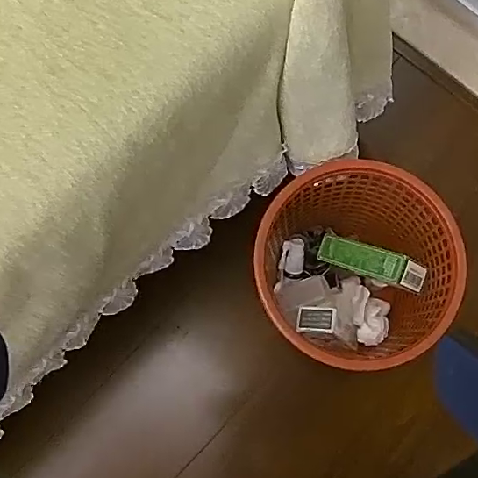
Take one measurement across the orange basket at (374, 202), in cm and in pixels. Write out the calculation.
Actual size ≈ 20.6 cm
Edges: (263, 216), (456, 313)
Size in the image = √((456 - 263)² + (313 - 216)²) = 216 px
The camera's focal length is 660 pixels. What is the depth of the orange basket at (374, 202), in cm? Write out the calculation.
Depth = focal length × actual size / size in the image = 660 × 20.6 / 216 = 62.9 cm
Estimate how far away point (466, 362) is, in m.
0.115
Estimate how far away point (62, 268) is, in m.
0.422
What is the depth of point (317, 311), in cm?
64.5
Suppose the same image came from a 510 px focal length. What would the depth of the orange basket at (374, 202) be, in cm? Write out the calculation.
Depth = focal length × actual size / size in the image = 510 × 20.6 / 216 = 48.6 cm
